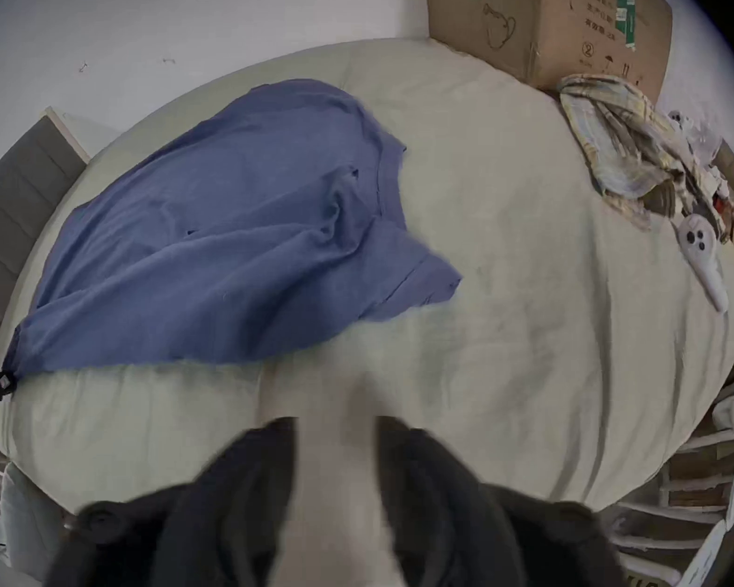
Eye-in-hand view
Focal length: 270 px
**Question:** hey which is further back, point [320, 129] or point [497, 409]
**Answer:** Point [320, 129]

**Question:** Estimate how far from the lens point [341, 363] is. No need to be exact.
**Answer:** About 15 cm

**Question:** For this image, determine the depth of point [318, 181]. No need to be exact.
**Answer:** About 21 cm

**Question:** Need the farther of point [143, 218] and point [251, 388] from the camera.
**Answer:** Point [143, 218]

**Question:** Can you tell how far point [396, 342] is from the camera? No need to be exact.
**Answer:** About 15 cm

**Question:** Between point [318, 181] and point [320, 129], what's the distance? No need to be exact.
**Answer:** About 12 cm

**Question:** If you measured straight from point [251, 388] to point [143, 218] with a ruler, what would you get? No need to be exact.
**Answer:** About 28 cm

